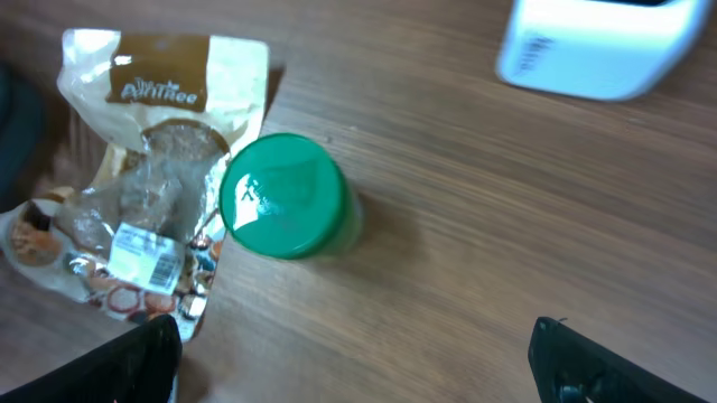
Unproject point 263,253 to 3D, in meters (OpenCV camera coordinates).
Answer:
(-0.046, 0.027, 0.182)

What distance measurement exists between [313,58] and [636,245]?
26.6 cm

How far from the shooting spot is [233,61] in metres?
0.278

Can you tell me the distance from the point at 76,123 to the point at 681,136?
47.3 centimetres

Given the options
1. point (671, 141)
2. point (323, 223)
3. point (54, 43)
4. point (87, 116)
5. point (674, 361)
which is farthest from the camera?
point (54, 43)

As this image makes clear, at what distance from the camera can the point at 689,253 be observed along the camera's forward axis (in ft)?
0.735

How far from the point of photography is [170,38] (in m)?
0.274

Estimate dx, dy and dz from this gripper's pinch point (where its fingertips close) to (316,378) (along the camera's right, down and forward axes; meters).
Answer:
(-0.026, 0.086, 0.150)

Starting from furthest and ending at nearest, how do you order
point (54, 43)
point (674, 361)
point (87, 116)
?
point (54, 43), point (87, 116), point (674, 361)

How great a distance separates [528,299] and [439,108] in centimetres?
14.6

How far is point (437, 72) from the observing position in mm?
275

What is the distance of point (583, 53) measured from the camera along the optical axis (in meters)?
0.215

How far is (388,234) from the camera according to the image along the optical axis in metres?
0.256

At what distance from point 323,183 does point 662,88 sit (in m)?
0.245

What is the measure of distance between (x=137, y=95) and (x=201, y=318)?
0.560 feet

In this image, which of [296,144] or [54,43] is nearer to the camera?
[296,144]

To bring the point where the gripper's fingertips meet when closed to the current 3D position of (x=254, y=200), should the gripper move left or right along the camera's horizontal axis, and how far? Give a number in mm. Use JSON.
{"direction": "left", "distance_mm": 51}

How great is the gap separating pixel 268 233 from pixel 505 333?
6.44 inches

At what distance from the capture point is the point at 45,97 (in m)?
0.332

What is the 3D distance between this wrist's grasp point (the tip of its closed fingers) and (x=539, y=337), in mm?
47

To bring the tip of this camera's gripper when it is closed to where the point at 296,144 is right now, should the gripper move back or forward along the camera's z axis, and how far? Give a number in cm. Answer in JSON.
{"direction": "forward", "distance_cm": 9.4}

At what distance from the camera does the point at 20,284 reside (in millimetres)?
296

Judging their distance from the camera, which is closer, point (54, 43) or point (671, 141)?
point (671, 141)

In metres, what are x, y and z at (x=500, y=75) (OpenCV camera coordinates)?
(0.107, -0.092, 0.266)

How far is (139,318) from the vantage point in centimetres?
25.4

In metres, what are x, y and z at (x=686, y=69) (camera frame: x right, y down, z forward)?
(0.226, -0.089, 0.246)

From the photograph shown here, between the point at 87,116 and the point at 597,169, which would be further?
the point at 87,116
